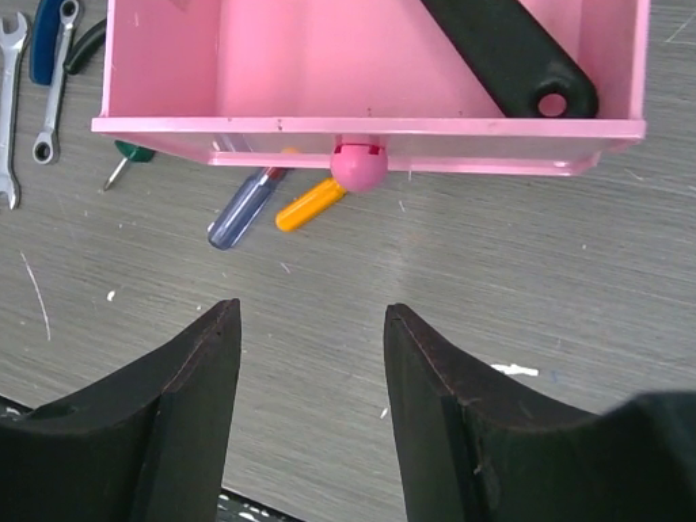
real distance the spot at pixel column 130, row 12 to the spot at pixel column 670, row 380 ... 0.354 meters
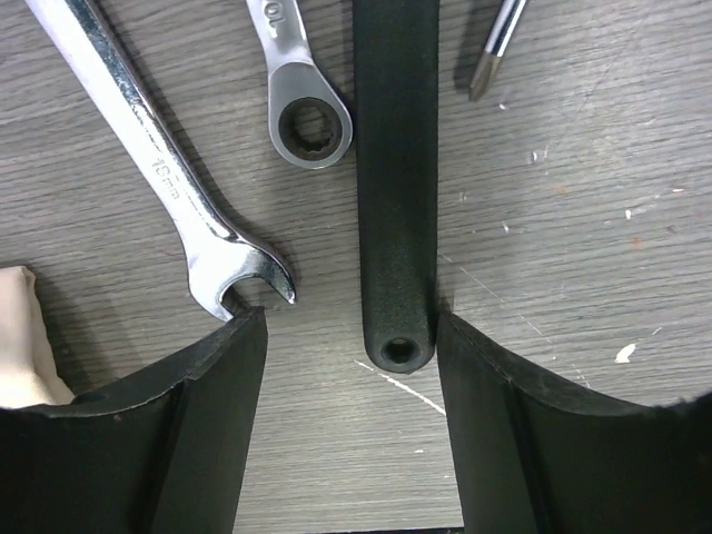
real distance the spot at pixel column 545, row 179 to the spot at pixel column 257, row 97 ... 0.082 meters
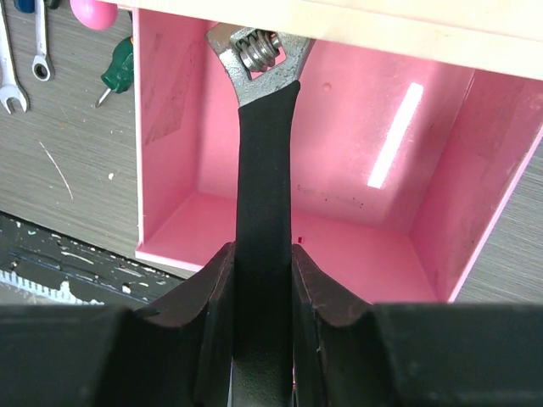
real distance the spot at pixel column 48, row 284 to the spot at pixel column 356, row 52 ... 0.549 meters
